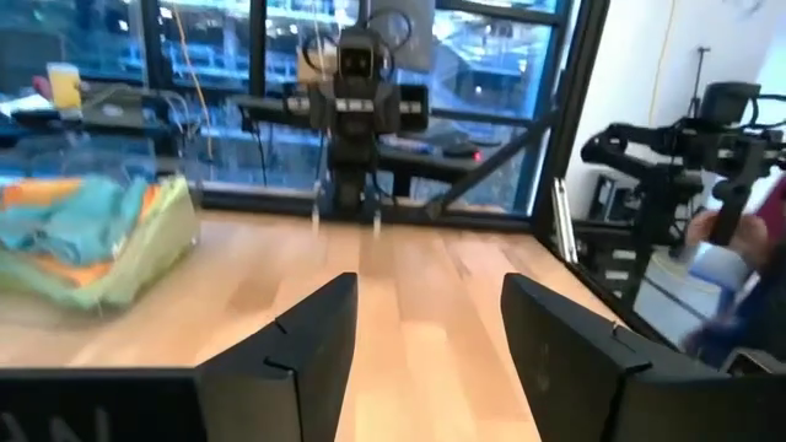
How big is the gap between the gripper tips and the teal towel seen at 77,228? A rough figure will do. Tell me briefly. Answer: My estimate: 0.43 m.
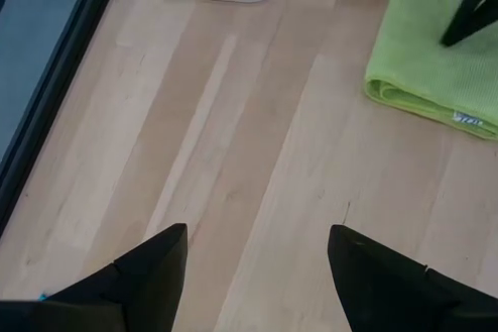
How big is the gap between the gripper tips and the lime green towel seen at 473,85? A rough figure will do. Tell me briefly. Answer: My estimate: 0.29 m.
